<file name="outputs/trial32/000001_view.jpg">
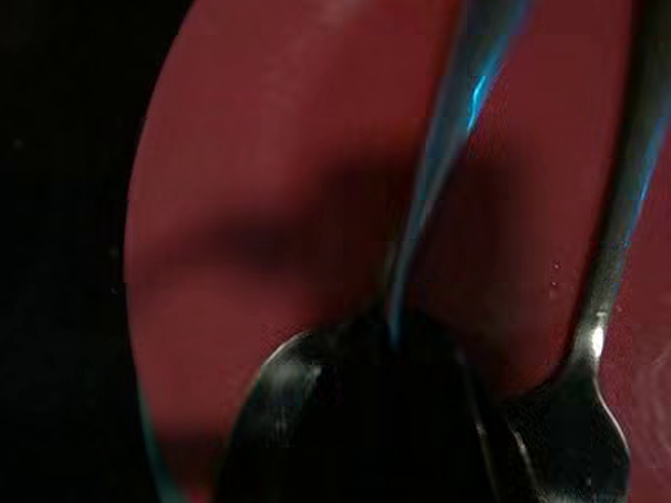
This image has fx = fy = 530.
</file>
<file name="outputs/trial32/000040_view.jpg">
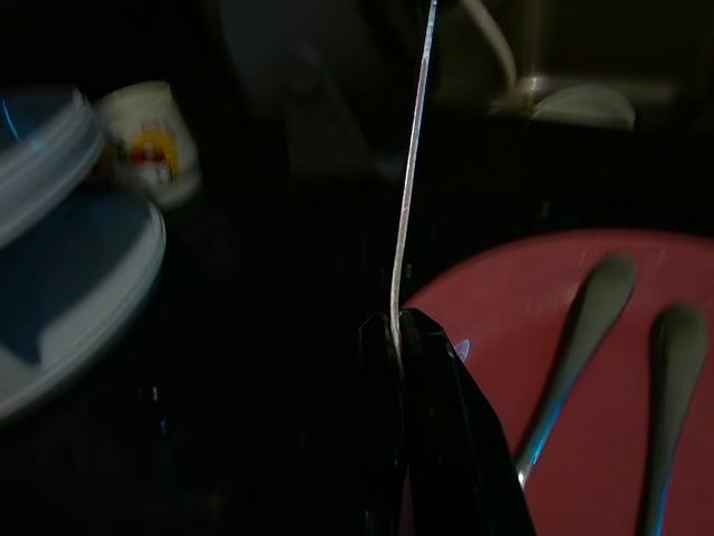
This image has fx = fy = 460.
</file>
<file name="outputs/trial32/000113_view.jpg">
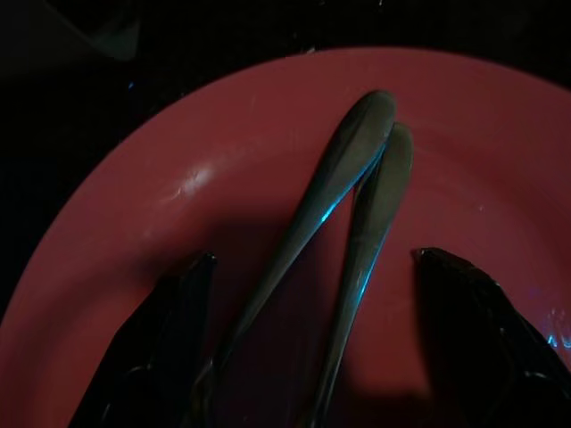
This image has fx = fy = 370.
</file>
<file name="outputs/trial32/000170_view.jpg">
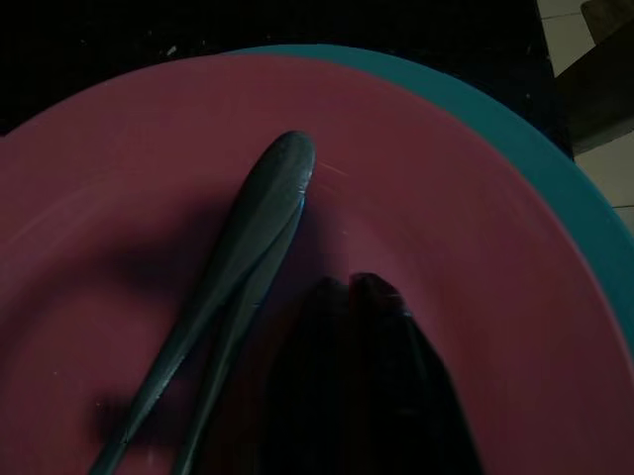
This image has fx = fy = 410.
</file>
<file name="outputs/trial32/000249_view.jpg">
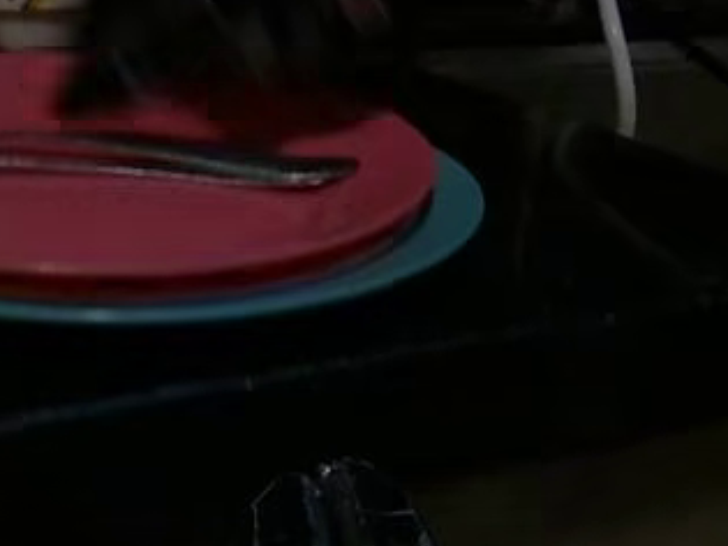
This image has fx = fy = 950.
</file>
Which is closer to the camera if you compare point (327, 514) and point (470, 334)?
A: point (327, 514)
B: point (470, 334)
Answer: A
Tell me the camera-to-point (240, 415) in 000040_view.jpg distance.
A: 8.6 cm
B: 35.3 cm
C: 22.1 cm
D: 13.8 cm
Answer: C
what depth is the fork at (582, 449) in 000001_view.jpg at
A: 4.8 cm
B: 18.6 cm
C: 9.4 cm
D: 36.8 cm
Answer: C
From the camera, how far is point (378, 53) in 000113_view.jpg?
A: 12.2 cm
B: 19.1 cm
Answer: A
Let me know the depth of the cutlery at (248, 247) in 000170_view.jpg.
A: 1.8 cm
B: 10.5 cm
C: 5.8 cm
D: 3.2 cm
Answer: B
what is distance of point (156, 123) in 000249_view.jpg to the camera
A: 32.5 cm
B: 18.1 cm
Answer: A
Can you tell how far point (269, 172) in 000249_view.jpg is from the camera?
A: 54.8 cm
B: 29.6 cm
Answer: B
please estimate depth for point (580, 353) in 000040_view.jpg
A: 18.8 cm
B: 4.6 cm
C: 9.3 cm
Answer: A
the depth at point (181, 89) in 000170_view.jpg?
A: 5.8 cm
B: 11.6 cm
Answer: B
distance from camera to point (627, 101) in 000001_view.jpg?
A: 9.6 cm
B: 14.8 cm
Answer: A
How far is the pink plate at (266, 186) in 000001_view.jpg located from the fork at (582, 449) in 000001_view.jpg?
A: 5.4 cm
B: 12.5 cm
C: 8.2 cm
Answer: C
